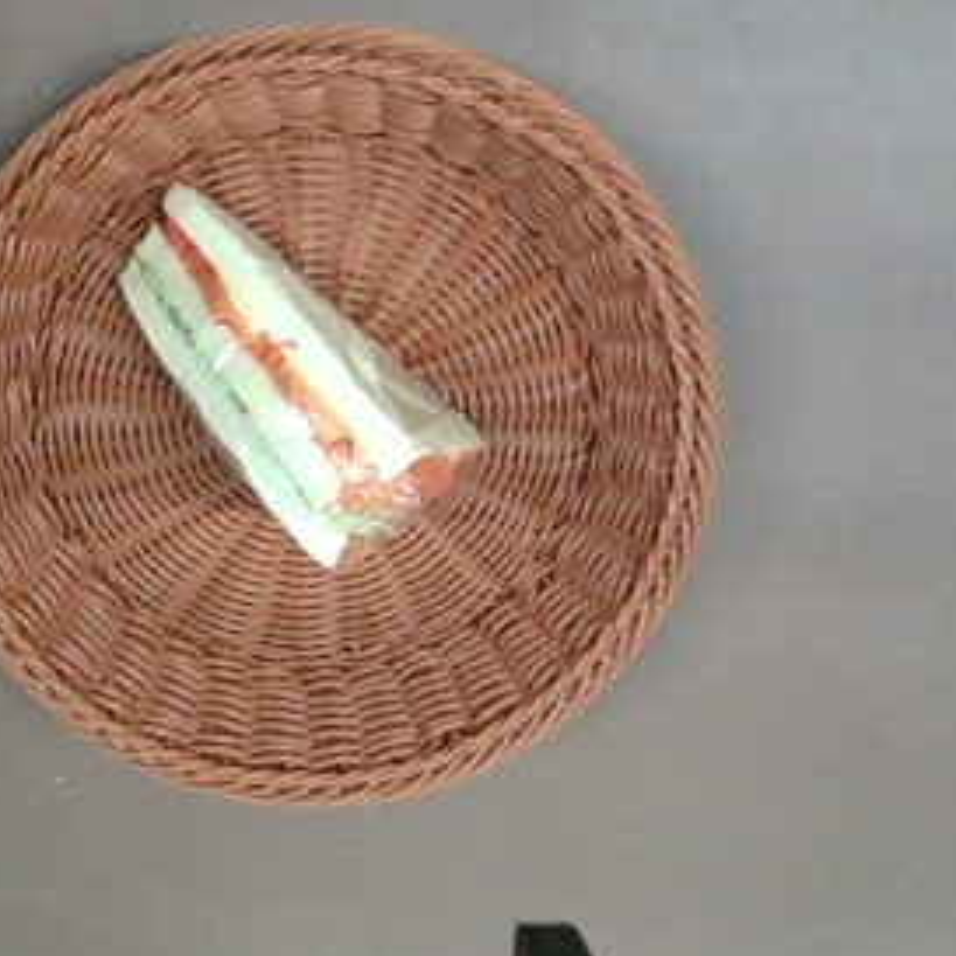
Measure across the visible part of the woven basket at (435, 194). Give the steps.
Actual span: about 29.1 cm
Edges: (313, 29), (313, 800)
Apparent span = 800 - 29 = 771 px
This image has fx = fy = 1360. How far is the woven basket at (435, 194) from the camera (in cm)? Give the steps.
Distance = focal length * actual span / apparent span = 1360 * 29.1 / 771 = 51.3 cm
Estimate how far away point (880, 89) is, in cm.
52.2
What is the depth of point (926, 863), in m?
0.603
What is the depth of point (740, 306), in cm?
54.2
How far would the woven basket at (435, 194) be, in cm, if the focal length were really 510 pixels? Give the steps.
Distance = focal length * actual span / apparent span = 510 * 29.1 / 771 = 19.2 cm
